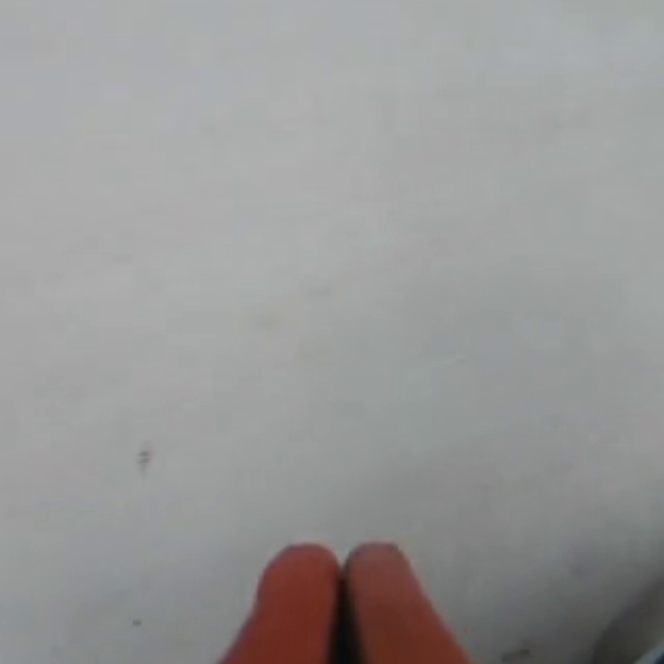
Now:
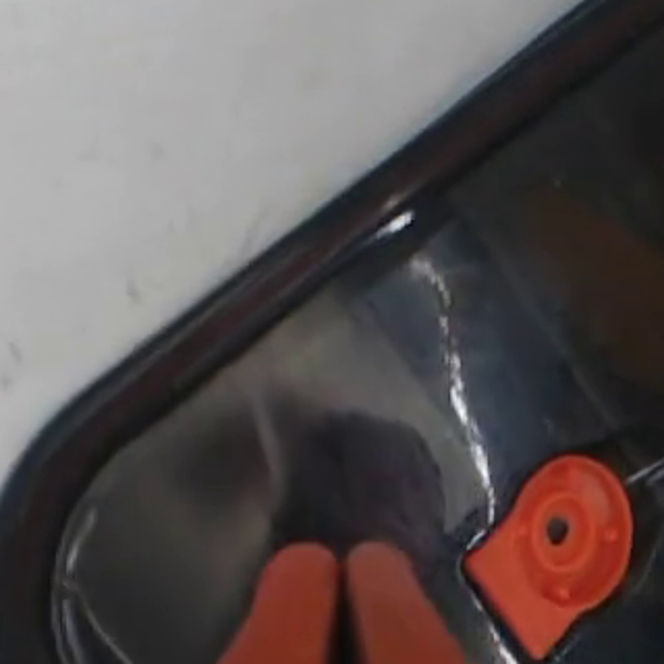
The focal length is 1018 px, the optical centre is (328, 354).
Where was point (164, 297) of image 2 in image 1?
out of view
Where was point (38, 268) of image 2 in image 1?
out of view
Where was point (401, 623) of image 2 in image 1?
on the gripper
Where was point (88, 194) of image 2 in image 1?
out of view
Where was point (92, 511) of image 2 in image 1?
out of view
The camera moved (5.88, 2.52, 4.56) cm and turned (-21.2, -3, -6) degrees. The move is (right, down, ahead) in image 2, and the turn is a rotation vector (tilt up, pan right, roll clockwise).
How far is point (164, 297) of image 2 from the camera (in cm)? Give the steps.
In image 1: out of view, so can't triangulate
Estimated depth ≈ 23.3 cm
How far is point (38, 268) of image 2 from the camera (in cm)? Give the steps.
In image 1: out of view, so can't triangulate
Estimated depth ≈ 22.1 cm
